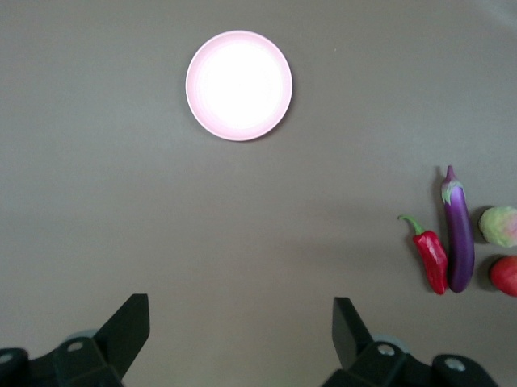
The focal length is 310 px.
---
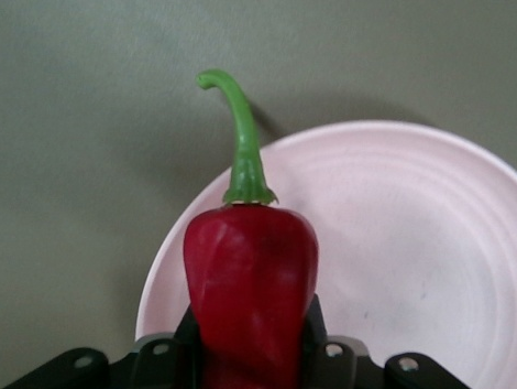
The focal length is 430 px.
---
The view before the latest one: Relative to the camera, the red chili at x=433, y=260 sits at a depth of 598 mm.
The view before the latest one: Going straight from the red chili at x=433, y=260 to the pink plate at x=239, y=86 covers 500 mm.
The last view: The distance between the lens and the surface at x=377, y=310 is 203 mm.
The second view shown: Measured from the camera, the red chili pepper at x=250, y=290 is 117 mm away.
